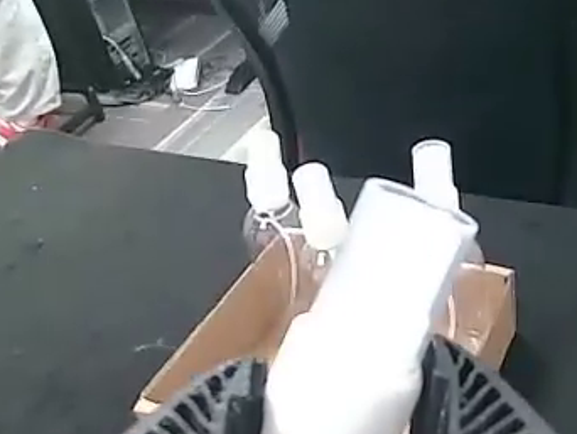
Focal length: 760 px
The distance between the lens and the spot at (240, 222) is 559 mm.
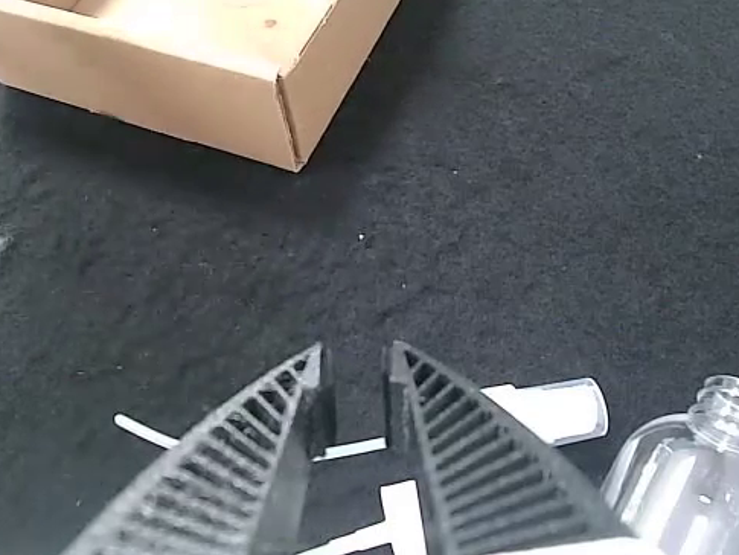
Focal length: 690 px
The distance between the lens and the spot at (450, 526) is 90 mm.
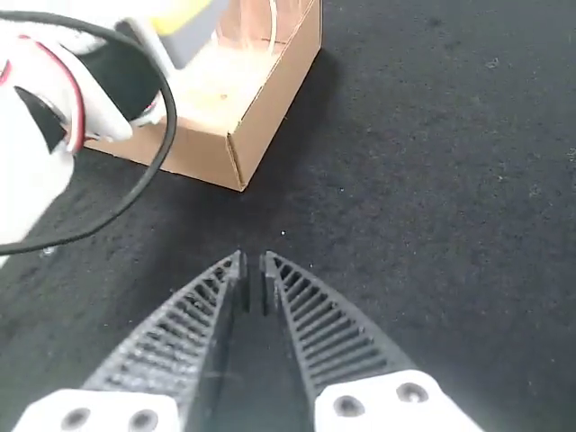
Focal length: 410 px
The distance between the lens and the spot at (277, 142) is 278 mm.
